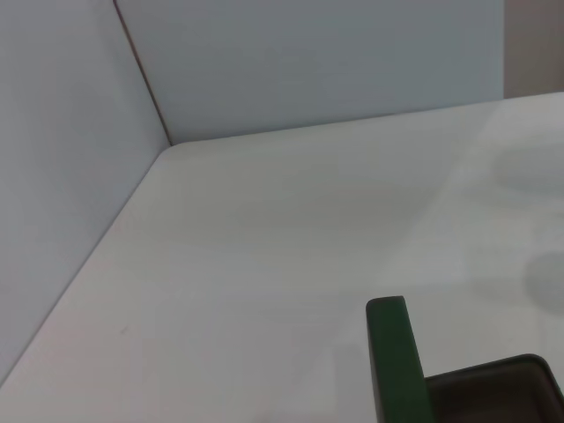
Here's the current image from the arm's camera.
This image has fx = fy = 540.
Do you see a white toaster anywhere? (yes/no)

no

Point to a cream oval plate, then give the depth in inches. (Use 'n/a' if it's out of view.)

n/a

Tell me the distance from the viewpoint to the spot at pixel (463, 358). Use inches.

12.5 in

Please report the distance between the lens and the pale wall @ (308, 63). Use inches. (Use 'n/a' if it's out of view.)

21.7 in

